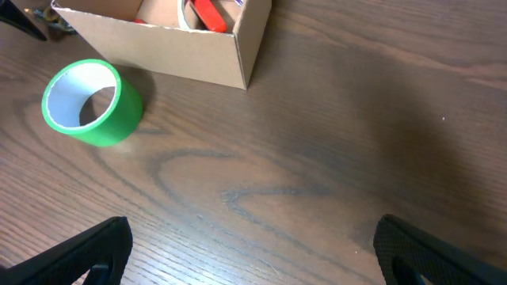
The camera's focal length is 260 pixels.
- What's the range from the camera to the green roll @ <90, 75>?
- In this image, the depth of the green roll @ <90, 75> is roughly 30.2 centimetres.
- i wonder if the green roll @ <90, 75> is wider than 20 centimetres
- no
